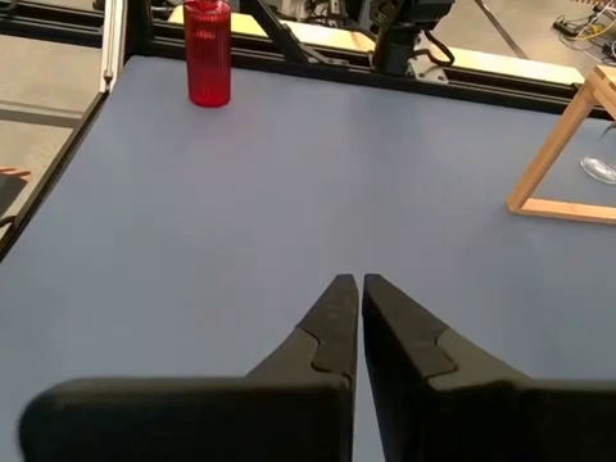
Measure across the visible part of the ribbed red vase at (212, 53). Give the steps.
True span ≈ 4.9 cm
Opposite edges: (186, 53), (230, 53)
Apparent span = 230 − 186 = 44 px
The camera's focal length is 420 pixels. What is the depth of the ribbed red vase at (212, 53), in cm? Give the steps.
Distance = focal length × true span / apparent span = 420 × 4.9 / 44 = 46.8 cm
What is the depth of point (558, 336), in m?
0.37
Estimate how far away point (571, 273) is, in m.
0.42
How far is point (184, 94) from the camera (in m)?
0.52
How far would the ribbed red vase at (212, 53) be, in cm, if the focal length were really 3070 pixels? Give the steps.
Distance = focal length × true span / apparent span = 3070 × 4.9 / 44 = 341.9 cm
